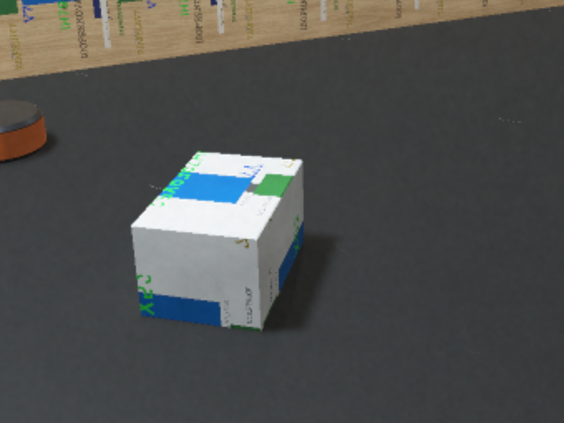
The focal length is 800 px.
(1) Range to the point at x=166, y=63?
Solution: 99.4 centimetres
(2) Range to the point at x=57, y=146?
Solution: 75.3 centimetres
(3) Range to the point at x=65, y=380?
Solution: 44.7 centimetres
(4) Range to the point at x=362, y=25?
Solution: 124.0 centimetres
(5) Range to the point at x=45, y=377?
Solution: 44.9 centimetres
